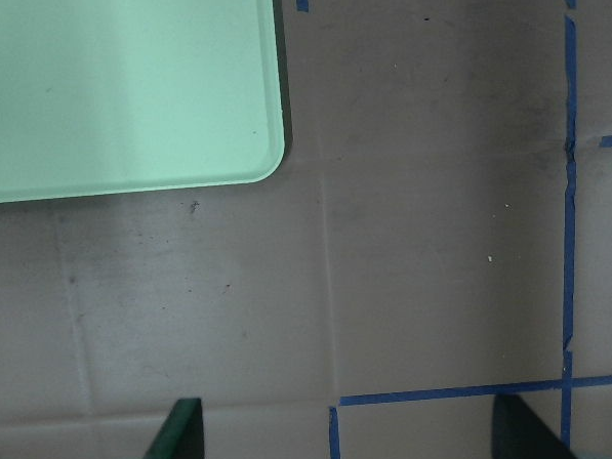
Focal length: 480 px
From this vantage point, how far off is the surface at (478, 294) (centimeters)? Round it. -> Depth: 46 centimeters.
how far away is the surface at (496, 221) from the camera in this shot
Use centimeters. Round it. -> I'd estimate 45 centimeters.
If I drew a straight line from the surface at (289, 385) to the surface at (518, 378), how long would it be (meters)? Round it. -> roughly 0.23 meters
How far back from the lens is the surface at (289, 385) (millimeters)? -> It's roughly 471 millimeters from the lens.
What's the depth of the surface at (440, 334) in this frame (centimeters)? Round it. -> 46 centimeters or so.
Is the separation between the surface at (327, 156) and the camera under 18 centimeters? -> nope
